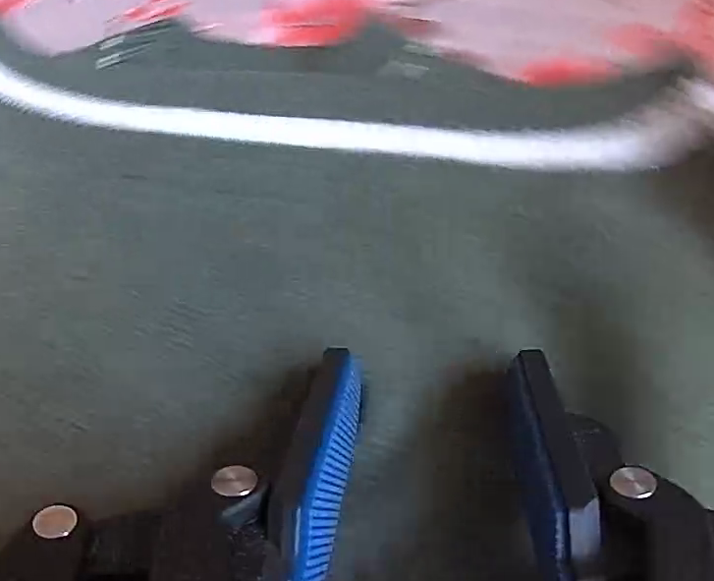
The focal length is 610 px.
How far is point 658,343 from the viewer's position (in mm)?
128

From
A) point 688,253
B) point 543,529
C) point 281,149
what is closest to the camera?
point 543,529

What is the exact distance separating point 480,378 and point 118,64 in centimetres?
21.3

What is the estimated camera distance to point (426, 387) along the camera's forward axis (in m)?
0.137

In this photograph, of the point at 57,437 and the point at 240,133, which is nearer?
the point at 57,437

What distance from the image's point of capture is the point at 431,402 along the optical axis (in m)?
0.134

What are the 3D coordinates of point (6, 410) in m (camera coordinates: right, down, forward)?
(-0.104, 0.038, 0.156)

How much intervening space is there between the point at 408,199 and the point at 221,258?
56mm

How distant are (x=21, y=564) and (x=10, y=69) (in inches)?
10.97

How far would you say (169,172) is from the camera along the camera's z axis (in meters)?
0.199

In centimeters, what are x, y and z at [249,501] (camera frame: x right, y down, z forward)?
(-1.6, 3.0, 8.2)

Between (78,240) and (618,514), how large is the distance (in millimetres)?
178

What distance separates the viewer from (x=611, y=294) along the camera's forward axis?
0.454 feet

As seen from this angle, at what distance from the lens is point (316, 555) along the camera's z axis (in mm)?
81

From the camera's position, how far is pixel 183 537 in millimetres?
73

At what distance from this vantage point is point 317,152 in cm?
18.9

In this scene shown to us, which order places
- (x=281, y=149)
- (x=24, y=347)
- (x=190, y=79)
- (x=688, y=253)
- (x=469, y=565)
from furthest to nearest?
(x=190, y=79) > (x=281, y=149) > (x=24, y=347) > (x=688, y=253) > (x=469, y=565)

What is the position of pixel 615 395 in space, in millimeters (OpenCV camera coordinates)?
(56, 25, 124)

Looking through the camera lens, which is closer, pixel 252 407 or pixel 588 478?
pixel 588 478

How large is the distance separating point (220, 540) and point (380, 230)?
108 mm

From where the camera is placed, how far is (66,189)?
20.4 centimetres

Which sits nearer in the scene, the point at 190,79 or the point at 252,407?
the point at 252,407
